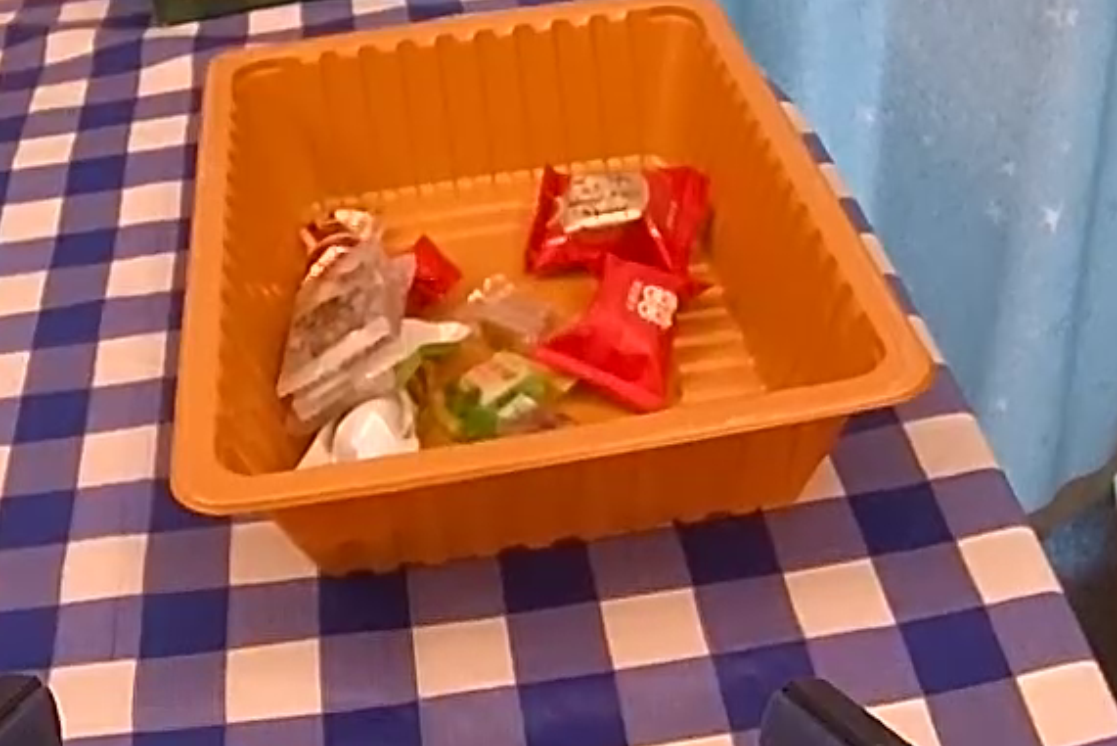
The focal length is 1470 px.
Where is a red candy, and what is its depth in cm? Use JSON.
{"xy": [615, 345], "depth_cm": 48.9}
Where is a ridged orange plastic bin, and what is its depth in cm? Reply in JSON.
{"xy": [431, 124], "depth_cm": 60.0}
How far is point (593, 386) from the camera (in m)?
0.491
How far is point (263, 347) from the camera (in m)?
0.479
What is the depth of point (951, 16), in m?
1.024
